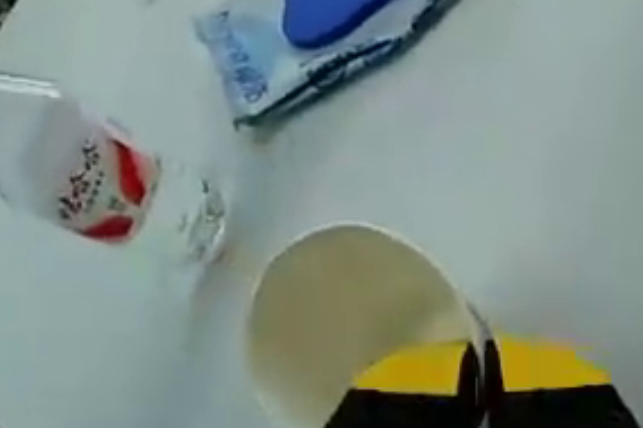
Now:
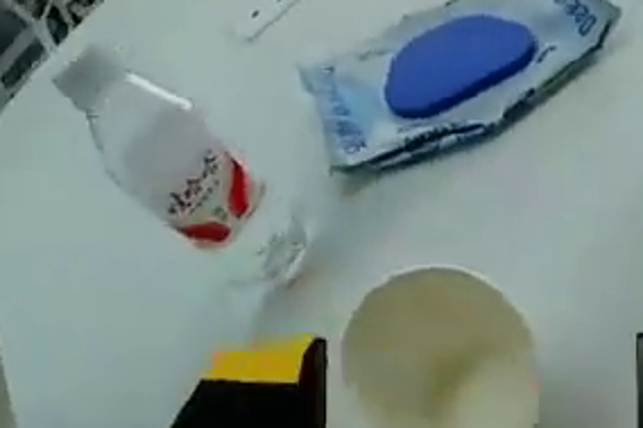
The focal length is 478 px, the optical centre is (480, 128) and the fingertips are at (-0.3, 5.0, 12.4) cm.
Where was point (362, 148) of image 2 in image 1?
[264, 93]
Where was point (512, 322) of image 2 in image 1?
[432, 277]
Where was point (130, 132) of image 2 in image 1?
[20, 137]
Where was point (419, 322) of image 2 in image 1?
[335, 288]
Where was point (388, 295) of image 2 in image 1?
[289, 266]
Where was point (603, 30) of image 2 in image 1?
out of view
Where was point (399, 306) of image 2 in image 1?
[306, 275]
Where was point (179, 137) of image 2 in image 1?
[61, 130]
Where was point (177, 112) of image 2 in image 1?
[55, 104]
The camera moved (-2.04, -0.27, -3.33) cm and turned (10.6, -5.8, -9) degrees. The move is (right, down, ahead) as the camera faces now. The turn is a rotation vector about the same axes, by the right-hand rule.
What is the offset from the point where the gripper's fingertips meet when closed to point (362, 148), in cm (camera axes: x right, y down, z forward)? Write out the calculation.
In image 1: (264, 93)
Lens distortion: too large to triangulate
Depth ≈ 29.3 cm
Right of the camera ≈ -7.4 cm
Down from the camera ≈ 1.3 cm
Offset = (right, down, depth) - fingertips = (-7.4, 1.3, 29.3) - (-0.3, 5.0, 12.4) = (-7.1, -3.7, 16.9) cm
Would closing now pinch that exact spot? no
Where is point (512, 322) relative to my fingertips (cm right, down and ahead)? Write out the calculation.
In image 1: (432, 277)
Lens distortion: too large to triangulate
Depth ≈ 15.6 cm
Right of the camera ≈ 1.1 cm
Down from the camera ≈ 6.8 cm
Offset = (right, down, depth) - fingertips = (1.1, 6.8, 15.6) - (-0.3, 5.0, 12.4) = (1.4, 1.8, 3.2) cm
Would closing now pinch that exact spot? no
